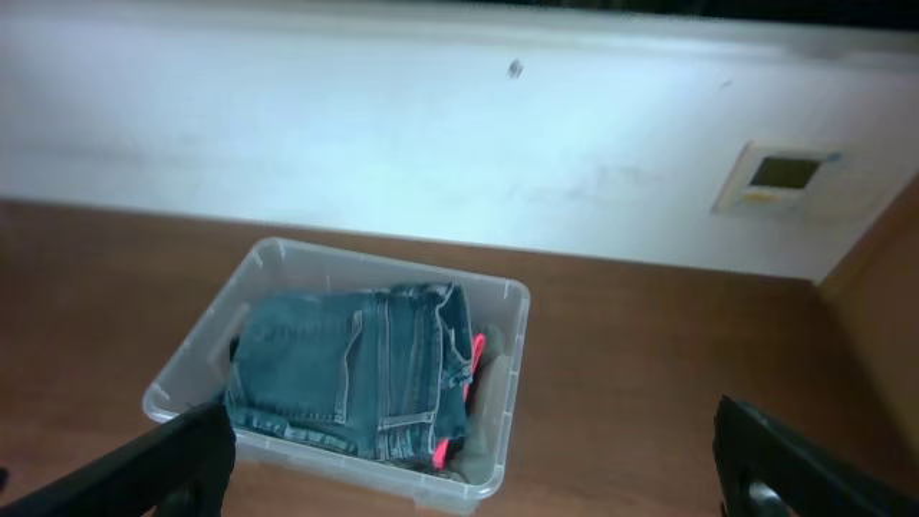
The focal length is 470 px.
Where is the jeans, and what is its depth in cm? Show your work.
Location: (352, 372)
Opposite edges: (231, 372), (470, 372)
Size in the image = 470 - 231 = 239 px
Real size ~ 28.3 cm
Distance = focal length * real size / size in the image = 470 * 28.3 / 239 = 55.7 cm
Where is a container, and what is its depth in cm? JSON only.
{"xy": [285, 264], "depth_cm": 69.0}
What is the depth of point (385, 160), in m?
0.772
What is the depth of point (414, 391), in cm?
53.5
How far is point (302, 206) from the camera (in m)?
0.865
